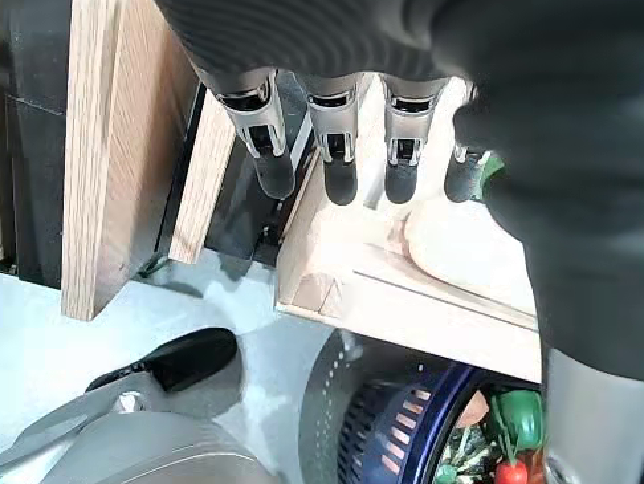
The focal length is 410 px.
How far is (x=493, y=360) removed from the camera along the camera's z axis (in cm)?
27.3

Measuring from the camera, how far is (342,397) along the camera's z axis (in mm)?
669

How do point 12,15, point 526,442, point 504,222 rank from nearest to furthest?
point 504,222, point 12,15, point 526,442

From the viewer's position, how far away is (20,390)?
590mm

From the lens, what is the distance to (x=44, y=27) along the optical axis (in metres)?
0.252

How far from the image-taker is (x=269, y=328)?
66.3 cm

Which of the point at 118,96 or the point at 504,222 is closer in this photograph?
the point at 504,222

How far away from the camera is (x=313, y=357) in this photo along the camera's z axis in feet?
2.202

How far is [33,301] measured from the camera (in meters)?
0.604

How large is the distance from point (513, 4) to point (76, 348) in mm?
690

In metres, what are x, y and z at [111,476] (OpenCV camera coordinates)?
(-0.098, 0.110, 0.197)

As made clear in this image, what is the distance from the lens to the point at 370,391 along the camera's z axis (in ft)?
1.821

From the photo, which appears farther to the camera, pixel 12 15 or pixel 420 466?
pixel 420 466

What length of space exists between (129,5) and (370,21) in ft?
0.508

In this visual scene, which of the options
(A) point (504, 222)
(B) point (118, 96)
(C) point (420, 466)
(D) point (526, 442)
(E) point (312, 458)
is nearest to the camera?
(A) point (504, 222)

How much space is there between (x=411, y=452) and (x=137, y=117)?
12.80 inches

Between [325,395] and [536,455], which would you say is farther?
[325,395]

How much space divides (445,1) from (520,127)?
0.057 ft

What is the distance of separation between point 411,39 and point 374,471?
445 millimetres

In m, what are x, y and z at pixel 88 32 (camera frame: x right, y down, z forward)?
(-0.090, -0.081, 0.186)

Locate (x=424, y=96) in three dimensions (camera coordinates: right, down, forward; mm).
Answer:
(31, -43, 126)

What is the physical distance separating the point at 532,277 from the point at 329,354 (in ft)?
2.126

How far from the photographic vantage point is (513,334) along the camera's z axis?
295mm
